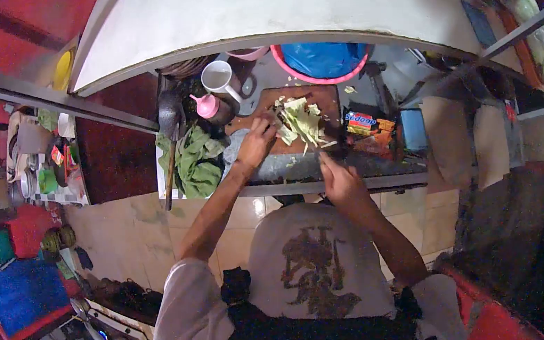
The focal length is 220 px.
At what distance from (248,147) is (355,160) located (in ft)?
0.87

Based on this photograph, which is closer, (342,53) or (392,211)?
(342,53)

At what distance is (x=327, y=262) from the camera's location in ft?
1.10

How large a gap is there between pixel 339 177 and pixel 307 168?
0.18 meters

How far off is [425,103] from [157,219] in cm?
183.9

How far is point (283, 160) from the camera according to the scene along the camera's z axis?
0.55 metres

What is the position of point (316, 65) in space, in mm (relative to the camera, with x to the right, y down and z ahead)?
(101, -238, 439)

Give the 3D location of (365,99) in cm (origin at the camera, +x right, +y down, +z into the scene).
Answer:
(25.6, -19.3, 52.6)

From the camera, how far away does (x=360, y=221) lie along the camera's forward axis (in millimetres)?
372

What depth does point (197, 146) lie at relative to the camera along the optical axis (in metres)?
0.51

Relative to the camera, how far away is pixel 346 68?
442mm

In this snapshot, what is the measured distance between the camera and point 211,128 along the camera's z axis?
53.4cm

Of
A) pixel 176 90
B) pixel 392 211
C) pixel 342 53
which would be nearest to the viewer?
pixel 342 53

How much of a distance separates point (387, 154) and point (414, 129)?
133mm

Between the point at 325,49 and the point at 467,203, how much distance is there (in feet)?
5.97

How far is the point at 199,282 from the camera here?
296 mm

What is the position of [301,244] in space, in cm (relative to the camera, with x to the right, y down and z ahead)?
(5.7, 14.2, 39.3)

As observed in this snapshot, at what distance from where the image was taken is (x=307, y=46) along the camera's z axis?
41.6 cm

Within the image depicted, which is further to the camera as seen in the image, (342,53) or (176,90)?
(176,90)

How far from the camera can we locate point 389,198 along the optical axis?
49.61 inches

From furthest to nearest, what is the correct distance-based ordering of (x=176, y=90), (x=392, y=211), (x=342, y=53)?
(x=392, y=211) > (x=176, y=90) > (x=342, y=53)

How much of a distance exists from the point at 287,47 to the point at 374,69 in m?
0.27
